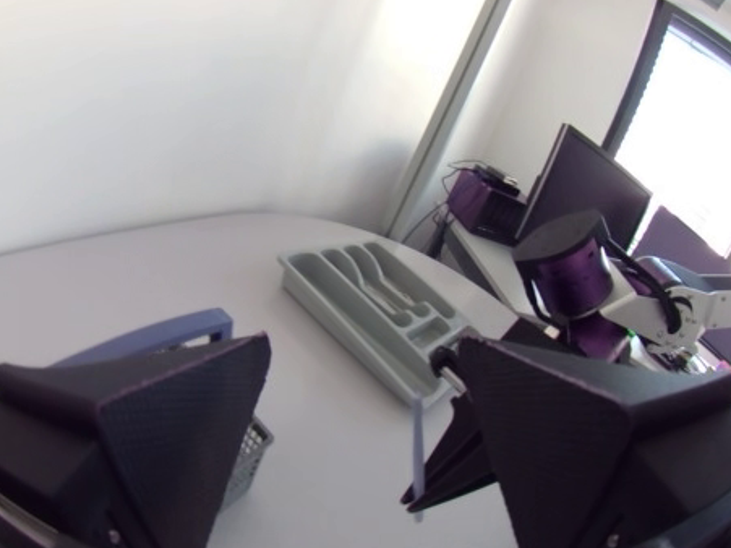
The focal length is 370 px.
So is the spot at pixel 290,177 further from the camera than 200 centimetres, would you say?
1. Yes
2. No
2. No
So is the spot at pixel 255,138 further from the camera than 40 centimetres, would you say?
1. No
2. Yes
2. Yes
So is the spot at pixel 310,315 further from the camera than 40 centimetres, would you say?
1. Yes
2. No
1. Yes
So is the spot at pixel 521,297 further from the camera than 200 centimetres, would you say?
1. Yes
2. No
2. No
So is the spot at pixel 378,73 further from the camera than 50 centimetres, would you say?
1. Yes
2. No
1. Yes
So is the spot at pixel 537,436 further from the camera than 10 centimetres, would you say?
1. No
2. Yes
1. No
